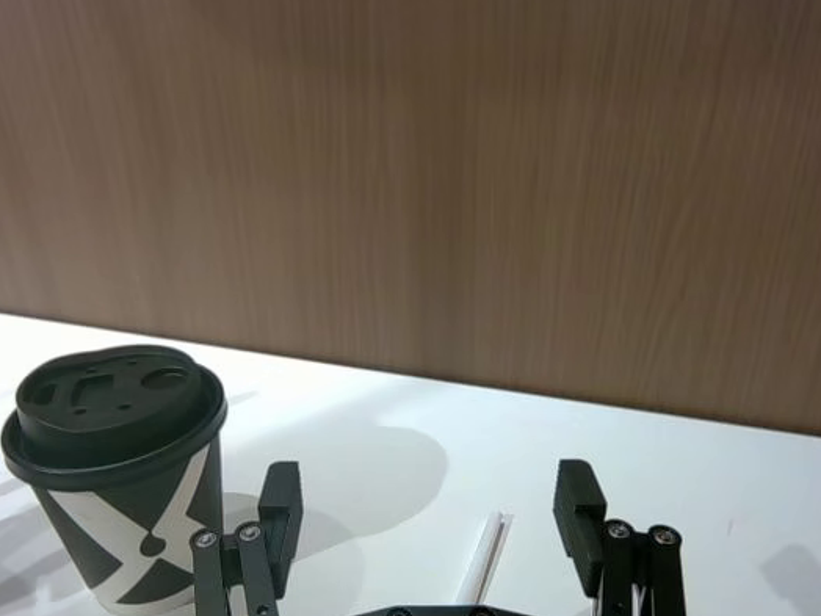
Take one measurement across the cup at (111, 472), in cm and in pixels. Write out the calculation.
True size ≈ 11.6 cm
Edges: (105, 603), (117, 348)
Apparent size = √((117 - 105)² + (603 - 348)²) = 255 px
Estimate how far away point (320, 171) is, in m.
0.423
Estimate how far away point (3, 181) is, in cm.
51.8
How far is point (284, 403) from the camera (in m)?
0.444
